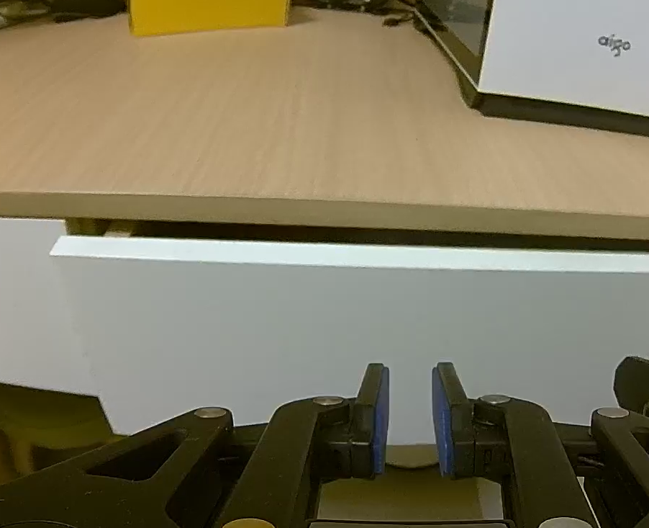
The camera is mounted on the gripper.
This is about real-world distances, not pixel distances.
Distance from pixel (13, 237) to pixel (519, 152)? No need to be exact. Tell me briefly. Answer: Looks like 34 cm.
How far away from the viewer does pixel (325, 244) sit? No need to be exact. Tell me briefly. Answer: Estimated at 30 cm.
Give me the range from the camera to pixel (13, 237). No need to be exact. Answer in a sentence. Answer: The camera is 29 cm from pixel (13, 237).
